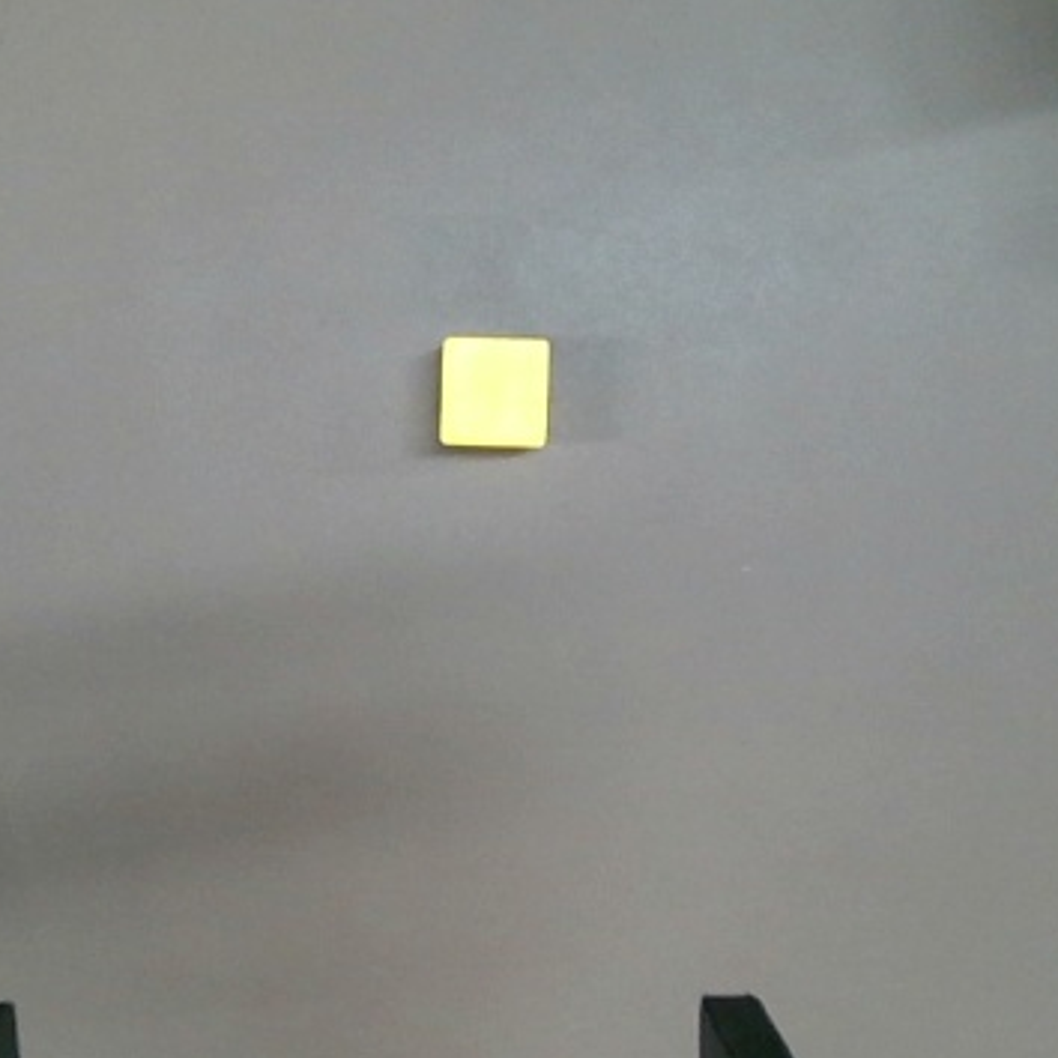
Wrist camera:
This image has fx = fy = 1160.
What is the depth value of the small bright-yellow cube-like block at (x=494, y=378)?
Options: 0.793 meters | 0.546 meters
0.546 meters
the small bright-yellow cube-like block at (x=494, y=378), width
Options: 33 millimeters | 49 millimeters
49 millimeters
